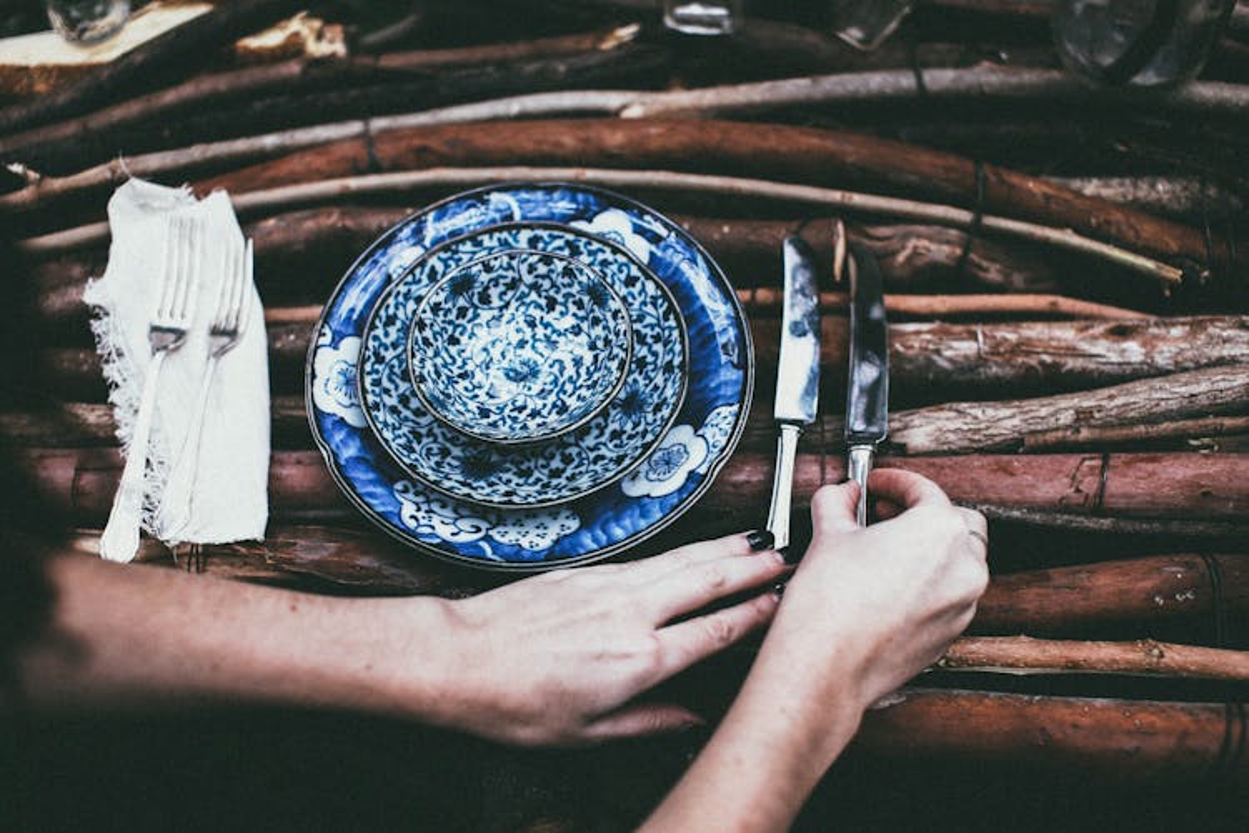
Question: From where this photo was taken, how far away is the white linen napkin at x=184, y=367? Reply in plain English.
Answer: I'd estimate 55.6 cm.

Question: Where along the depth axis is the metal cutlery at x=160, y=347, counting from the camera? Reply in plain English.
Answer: It's roughly 55.6 cm from the lens.

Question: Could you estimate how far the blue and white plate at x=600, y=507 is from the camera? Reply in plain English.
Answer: The depth is 51.0 cm.

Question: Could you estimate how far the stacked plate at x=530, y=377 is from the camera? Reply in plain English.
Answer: The stacked plate at x=530, y=377 sits about 56.2 cm away.

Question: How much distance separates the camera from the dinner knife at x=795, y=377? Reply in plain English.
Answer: Looks like 53.7 cm.

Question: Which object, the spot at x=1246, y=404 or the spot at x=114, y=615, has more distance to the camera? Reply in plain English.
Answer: I'd go with the spot at x=1246, y=404.

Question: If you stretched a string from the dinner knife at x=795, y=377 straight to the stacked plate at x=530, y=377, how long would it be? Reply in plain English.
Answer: The distance is about 16.2 cm.

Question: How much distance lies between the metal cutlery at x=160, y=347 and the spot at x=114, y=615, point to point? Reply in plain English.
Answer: 20.5 cm

